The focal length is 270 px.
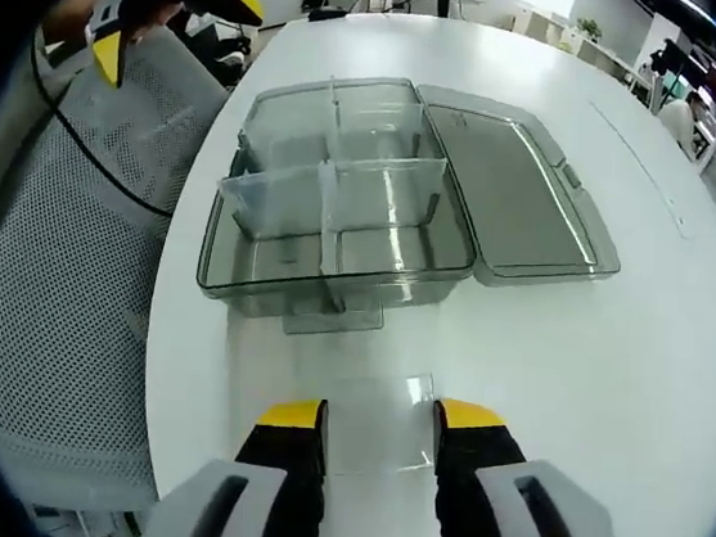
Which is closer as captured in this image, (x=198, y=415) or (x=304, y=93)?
(x=198, y=415)

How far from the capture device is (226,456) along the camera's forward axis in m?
0.11

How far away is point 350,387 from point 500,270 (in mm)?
89

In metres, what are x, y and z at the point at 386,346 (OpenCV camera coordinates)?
(0.014, 0.039, 0.131)

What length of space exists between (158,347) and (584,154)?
422 millimetres

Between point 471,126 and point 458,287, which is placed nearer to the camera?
point 458,287

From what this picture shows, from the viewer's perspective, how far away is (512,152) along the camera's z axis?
6.77 inches

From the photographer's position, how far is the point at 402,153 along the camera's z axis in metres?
0.17

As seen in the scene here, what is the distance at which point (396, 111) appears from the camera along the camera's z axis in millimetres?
142

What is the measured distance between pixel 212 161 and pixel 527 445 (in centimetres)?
31.1

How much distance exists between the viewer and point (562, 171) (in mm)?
156

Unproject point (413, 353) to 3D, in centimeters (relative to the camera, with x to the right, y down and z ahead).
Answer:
(2.7, 4.3, 12.9)

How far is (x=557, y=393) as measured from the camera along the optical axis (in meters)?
0.11

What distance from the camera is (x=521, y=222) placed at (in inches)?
5.71

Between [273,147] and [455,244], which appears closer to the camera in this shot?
[455,244]

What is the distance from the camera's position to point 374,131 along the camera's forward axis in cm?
15.8

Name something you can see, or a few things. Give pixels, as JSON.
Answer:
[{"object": "small clear divider sheet", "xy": [379, 420]}, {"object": "grey mesh chair", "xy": [54, 289]}, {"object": "cable", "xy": [106, 174]}, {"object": "clear grey compartment box", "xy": [340, 244]}]

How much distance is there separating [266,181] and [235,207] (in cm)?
2.7
